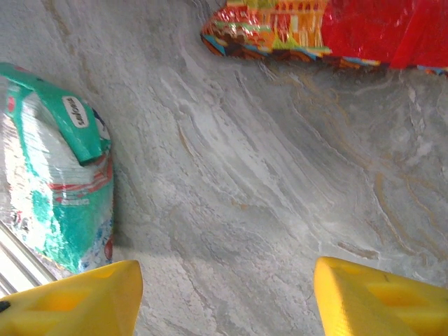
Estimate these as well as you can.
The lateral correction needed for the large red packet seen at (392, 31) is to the right.
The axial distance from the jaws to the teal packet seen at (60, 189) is 79 mm.
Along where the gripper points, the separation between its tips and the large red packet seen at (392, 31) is 66 mm.
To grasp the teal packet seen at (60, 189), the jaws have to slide left.
